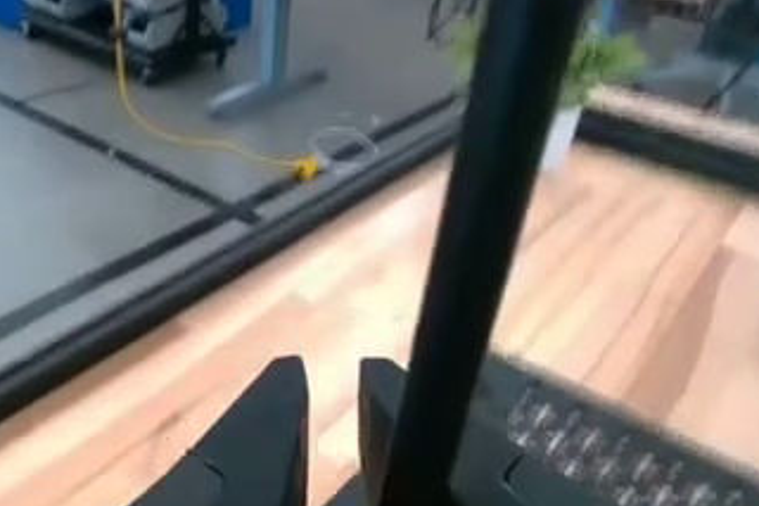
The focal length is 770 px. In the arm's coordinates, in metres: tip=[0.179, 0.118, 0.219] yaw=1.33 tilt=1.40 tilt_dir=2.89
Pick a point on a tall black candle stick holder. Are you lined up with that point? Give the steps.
Tall black candle stick holder: at (487, 188)
Where the gripper would land, going straight down: below the picture
Error right in the picture ≈ 0.004 m
Error up in the picture ≈ -0.032 m, ignoring height (the point only appears above the landing spot because of the viewpoint)
Picture right, in the arm's axes = (cos(yaw), sin(yaw)) = (cos(1.33), sin(1.33)) = (0.238, 0.971)
Picture up, in the arm's axes = (-sin(yaw), cos(yaw)) = (-0.971, 0.238)
Move = error right × picture right + error up × picture up = 0.004 × (0.238, 0.971) + (-0.032) × (-0.971, 0.238) = (0.032, -0.004) m
Goal = tip + move = (0.179, 0.118) + (0.032, -0.004) = (0.211, 0.114) m
Distance to move = √(0.032² + (-0.004)²) = 0.032 m
Lined up (within 0.02 m)? 0.032 ≥ 0.02, so no
